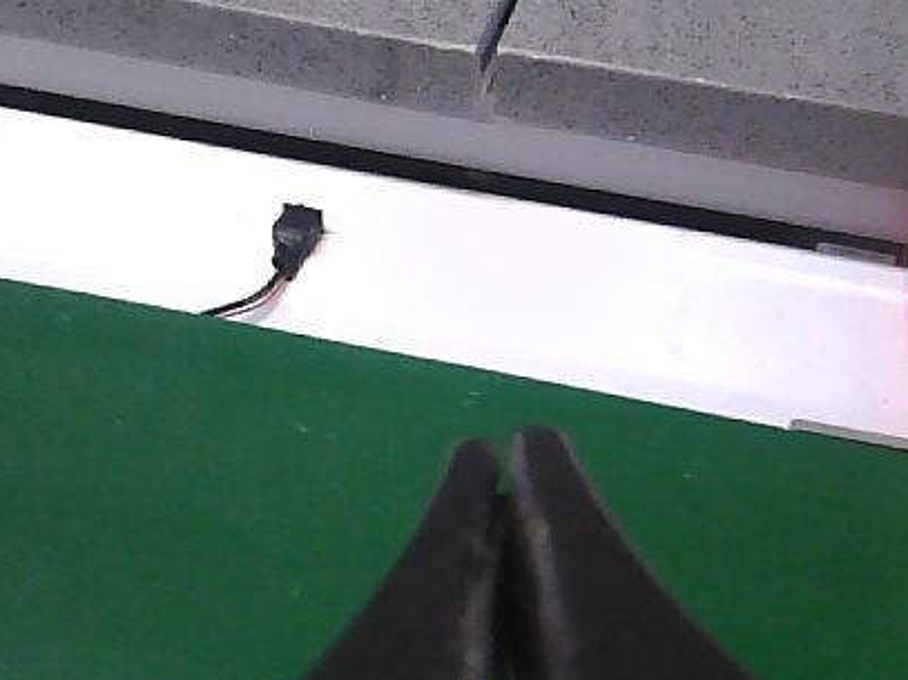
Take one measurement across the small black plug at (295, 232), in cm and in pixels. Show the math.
Actual size ≈ 3.5 cm
Opposite edges: (276, 268), (310, 207)
Apparent size = √((310 − 276)² + (268 − 207)²) = 70 px
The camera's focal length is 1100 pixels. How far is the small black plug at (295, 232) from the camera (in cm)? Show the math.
Depth = focal length × actual size ÷ apparent size = 1100 × 3.5 ÷ 70 = 55.0 cm
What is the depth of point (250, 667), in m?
0.31
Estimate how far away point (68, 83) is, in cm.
60.2
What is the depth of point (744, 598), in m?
0.34
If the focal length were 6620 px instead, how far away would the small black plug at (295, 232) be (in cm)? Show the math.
Depth = focal length × actual size ÷ apparent size = 6620 × 3.5 ÷ 70 = 331.0 cm
